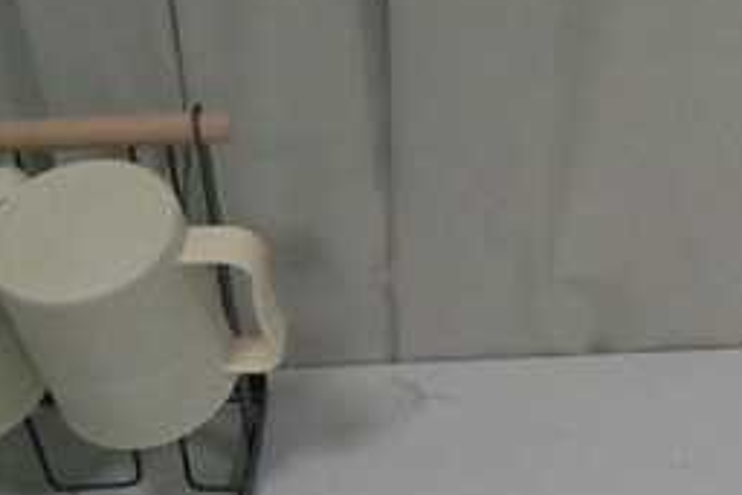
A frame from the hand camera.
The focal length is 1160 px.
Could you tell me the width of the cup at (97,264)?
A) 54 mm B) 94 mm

B

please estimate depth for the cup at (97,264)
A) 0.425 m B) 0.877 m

A

